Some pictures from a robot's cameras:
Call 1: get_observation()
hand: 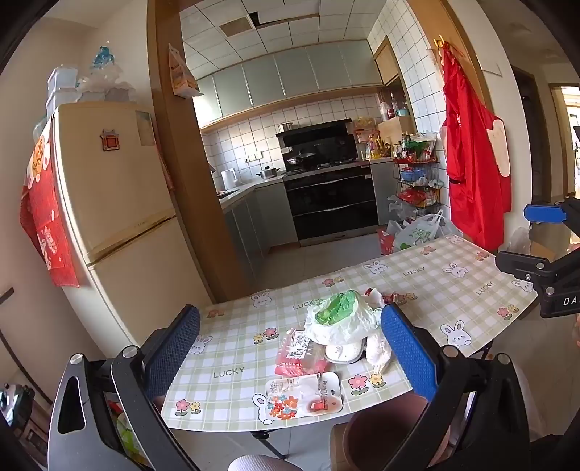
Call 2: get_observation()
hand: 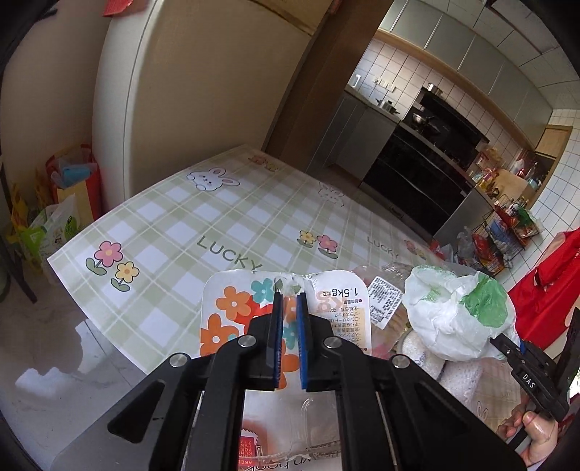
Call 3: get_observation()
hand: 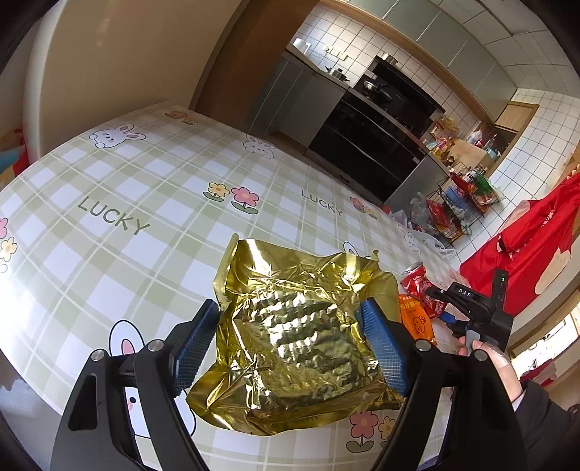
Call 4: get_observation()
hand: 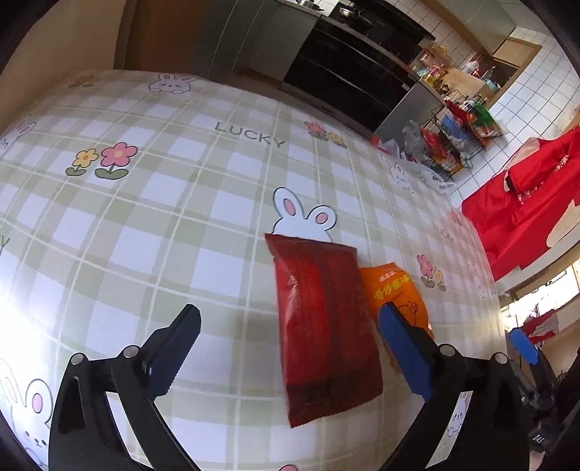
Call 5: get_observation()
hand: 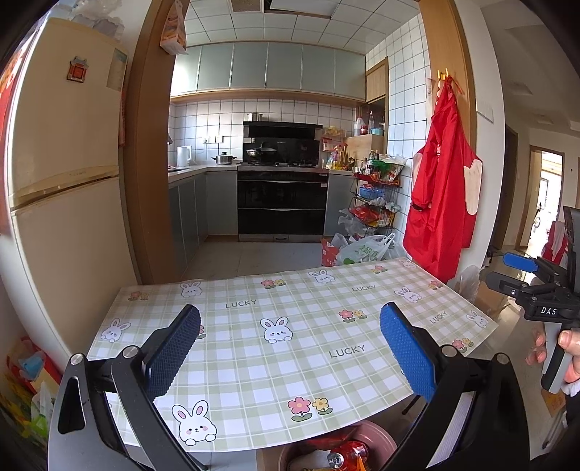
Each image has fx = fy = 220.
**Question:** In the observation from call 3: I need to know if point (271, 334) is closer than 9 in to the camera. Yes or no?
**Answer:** yes

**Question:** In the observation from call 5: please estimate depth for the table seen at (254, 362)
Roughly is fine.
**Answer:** 17 in

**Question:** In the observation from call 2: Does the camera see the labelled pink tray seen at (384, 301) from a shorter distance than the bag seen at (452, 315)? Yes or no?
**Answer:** no

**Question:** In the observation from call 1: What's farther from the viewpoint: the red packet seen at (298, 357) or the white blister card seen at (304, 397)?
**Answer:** the red packet

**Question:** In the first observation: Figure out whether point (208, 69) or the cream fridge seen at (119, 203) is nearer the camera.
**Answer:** the cream fridge seen at (119, 203)

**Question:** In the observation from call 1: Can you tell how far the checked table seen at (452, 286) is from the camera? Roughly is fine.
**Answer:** 22 in

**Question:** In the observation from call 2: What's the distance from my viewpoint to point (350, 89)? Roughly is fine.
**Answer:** 40 in

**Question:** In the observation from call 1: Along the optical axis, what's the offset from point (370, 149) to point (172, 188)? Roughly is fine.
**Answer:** -50 in

